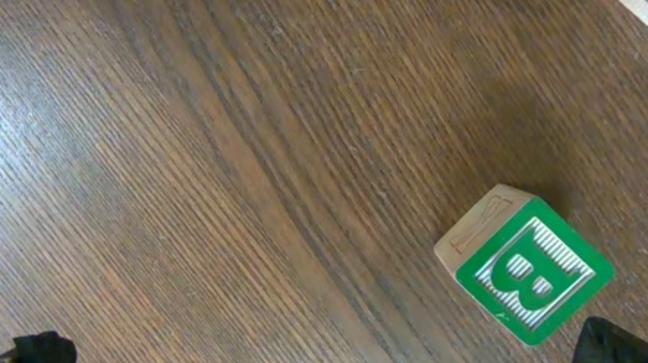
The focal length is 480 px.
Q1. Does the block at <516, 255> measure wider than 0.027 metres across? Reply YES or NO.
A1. YES.

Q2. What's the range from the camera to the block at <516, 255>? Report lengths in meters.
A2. 0.124 metres.

